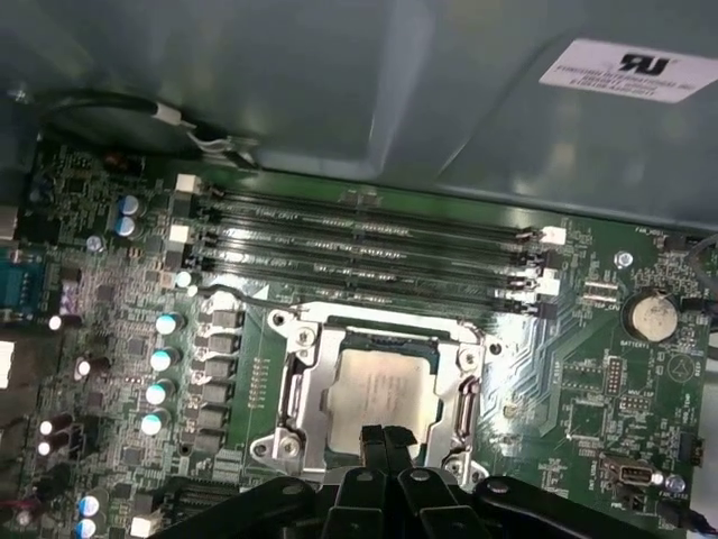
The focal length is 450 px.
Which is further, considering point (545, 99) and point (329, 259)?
point (329, 259)

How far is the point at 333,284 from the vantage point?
191mm

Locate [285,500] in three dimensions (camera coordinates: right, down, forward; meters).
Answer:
(-0.016, 0.052, 0.102)

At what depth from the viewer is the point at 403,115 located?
121 millimetres

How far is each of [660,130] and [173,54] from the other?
12.1 cm

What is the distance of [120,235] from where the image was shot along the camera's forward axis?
18.2 cm

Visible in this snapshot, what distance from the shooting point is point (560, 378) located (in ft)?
0.636

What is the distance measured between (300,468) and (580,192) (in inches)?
6.22

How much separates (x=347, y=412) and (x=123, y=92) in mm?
140

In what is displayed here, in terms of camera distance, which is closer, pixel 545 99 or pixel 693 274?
pixel 545 99

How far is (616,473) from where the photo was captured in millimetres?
189

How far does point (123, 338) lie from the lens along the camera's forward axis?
0.618 ft

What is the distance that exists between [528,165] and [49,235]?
0.625ft

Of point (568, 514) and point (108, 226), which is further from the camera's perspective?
point (108, 226)

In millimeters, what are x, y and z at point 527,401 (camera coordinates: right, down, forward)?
(75, 55, 193)

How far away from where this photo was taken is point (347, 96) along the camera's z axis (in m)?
0.118

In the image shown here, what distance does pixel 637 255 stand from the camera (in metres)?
0.196

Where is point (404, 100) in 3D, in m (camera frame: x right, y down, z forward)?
(0.012, -0.044, 0.112)

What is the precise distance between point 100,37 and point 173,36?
0.068 ft

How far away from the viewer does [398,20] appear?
0.266 feet

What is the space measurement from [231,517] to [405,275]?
0.396 feet
